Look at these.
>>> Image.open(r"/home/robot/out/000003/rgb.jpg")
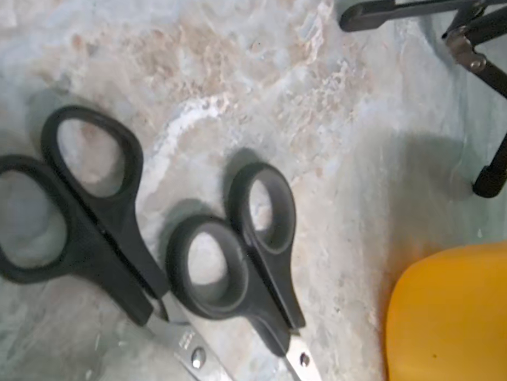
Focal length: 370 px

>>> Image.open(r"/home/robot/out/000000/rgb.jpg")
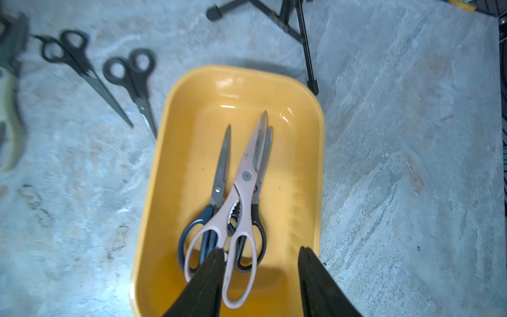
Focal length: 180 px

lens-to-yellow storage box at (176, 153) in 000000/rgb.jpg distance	7.6 in.
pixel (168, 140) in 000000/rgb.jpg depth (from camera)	7.0 in.
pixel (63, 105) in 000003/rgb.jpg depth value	3.9 in.
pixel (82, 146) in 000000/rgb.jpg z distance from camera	8.6 in.
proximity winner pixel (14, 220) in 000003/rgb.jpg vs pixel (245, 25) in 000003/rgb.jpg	Pixel (14, 220) in 000003/rgb.jpg.
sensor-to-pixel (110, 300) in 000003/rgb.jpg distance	4.0 in.
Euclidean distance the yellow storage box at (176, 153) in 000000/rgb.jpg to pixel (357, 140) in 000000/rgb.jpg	9.7 in.
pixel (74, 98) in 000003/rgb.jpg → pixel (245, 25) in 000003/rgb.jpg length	3.3 in.
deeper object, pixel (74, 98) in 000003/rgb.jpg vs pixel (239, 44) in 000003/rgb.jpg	Pixel (239, 44) in 000003/rgb.jpg.
